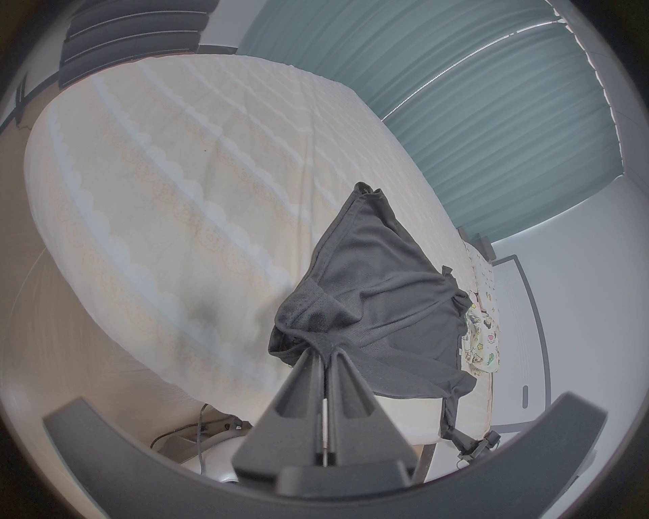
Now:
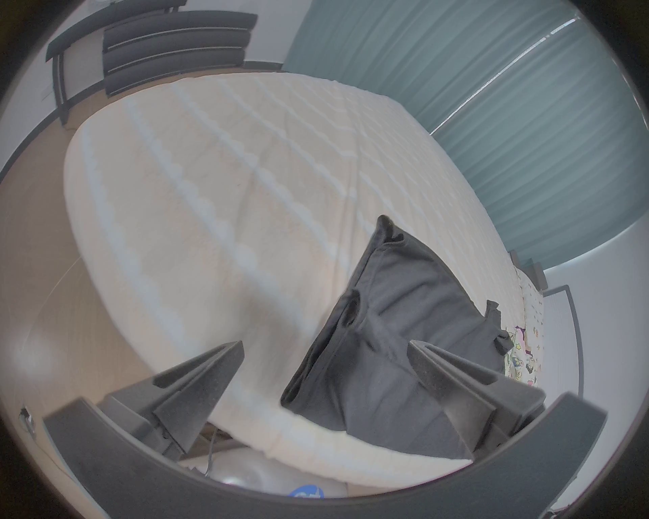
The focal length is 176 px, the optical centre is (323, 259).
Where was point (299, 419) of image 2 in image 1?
[285, 369]
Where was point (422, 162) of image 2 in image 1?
[372, 143]
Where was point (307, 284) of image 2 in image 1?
[274, 237]
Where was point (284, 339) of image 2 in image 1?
[257, 288]
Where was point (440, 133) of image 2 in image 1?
[391, 119]
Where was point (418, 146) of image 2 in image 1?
[369, 129]
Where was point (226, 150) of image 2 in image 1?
[191, 121]
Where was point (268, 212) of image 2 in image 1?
[233, 175]
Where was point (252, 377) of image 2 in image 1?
[230, 328]
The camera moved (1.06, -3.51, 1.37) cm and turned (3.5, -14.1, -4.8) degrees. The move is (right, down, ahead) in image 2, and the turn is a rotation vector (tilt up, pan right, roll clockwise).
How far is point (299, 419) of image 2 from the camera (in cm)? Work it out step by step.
Match in image 1: (285, 369)
Lens distortion: too large to triangulate
Estimated depth ≈ 11.2 cm
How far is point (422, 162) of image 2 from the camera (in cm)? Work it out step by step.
Match in image 1: (372, 143)
Lens distortion: too large to triangulate
Estimated depth ≈ 45.8 cm
